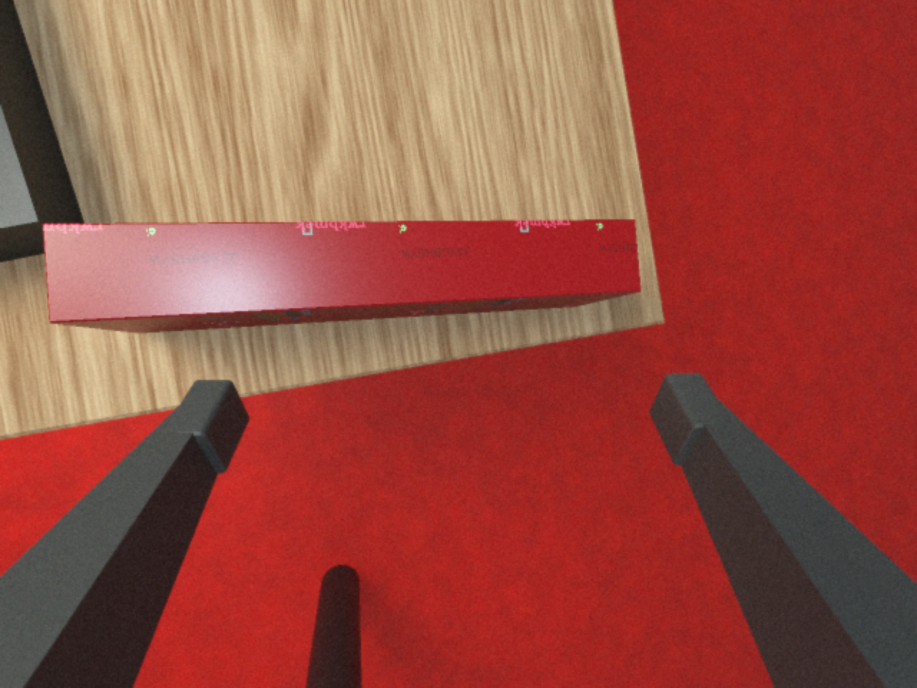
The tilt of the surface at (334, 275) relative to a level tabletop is 0 deg.
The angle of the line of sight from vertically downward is 14 deg.
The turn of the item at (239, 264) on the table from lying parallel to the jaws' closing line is 4 deg.
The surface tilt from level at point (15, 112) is 90 deg.
